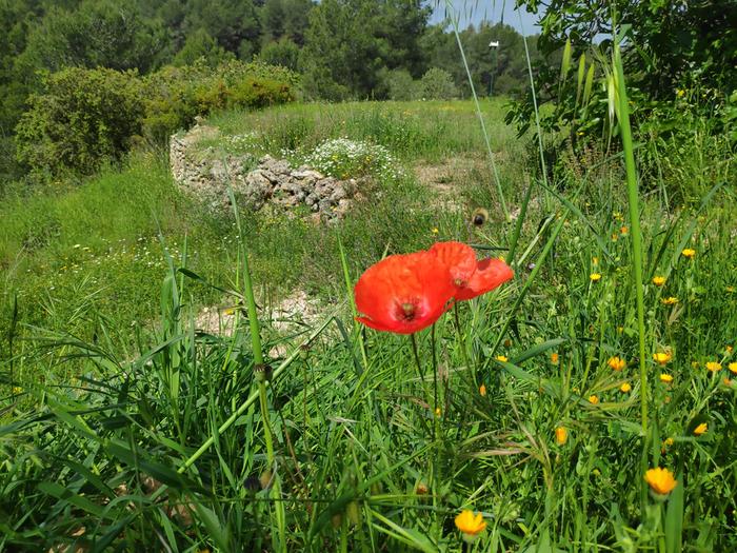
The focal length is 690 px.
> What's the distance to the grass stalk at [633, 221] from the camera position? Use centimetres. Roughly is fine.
67 cm from the camera.
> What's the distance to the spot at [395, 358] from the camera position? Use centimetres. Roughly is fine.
95 cm from the camera.
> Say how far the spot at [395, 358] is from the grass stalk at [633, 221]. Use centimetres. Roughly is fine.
Somewhere around 40 cm.
